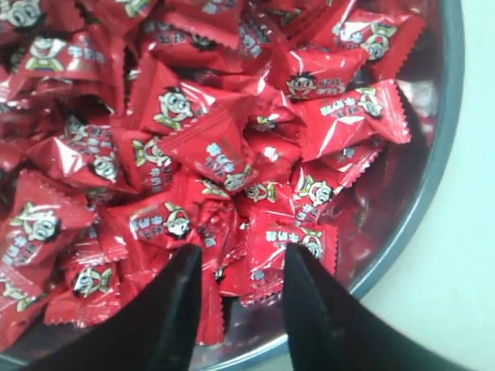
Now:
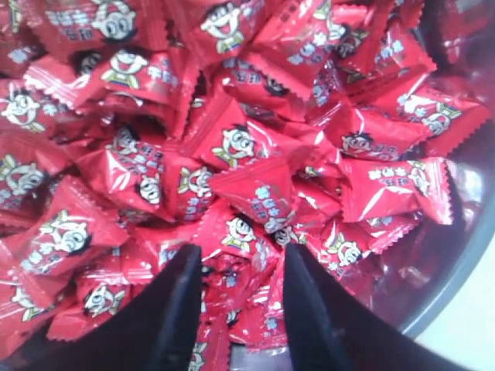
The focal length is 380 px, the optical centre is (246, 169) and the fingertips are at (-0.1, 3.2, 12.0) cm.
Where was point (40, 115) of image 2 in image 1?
out of view
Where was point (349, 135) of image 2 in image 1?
[292, 78]
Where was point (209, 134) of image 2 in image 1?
[147, 103]
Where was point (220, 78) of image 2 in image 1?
[145, 45]
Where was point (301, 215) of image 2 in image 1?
[265, 166]
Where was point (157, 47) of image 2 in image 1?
[73, 27]
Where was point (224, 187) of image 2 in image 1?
[174, 151]
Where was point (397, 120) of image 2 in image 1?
[336, 51]
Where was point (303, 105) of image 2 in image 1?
[237, 55]
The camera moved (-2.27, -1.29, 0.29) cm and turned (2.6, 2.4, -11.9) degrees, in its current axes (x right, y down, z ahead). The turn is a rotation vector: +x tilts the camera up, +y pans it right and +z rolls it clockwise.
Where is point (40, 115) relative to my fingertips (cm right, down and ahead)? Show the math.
In image 1: out of view, so can't triangulate
Depth by eye ~ 13.1 cm
Right of the camera = (x - centre x) * depth / focal length = (40 - 246) * 13.1 / 380 = -7.1 cm
Down from the camera = (y - centre y) * depth / focal length = (115 - 169) * 13.1 / 380 = -1.9 cm
From the fingertips = (right, down, depth) - fingertips = (-7.1, -1.9, 13.1) - (-0.1, 3.2, 12.0) = (-7.0, -5.1, 1.1) cm
Between the fingers? no
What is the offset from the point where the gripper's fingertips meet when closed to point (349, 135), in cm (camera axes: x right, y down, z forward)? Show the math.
In image 1: (292, 78)
Lens distortion: small
Corrected for the turn = (292, 78) rotated by (-2.6, -2.4, 11.9) degrees = (291, 106)
Disparity in x = 291 - 349 = -58 px
Pixels from centre = 291 - 246 = 45 px
Depth = (focal length * move right - pixels from centre * move ahead) / disparity = (380 * (-2.27) - 45 * 0.29) / (-58) = (-862.6 - 13.05) / (-58) = -875.65 / (-58) = 15.1 cm
Right of the camera = (x - centre x) * depth / focal length = (349 - 246) * 15.1 / 380 = 4.1 cm
Down from the camera = (y - centre y) * depth / focal length = (135 - 169) * 15.1 / 380 = -1.4 cm
From the fingertips = (right, down, depth) - fingertips = (4.1, -1.4, 15.1) - (-0.1, 3.2, 12.0) = (4.2, -4.6, 3.1) cm
Between the fingers? no
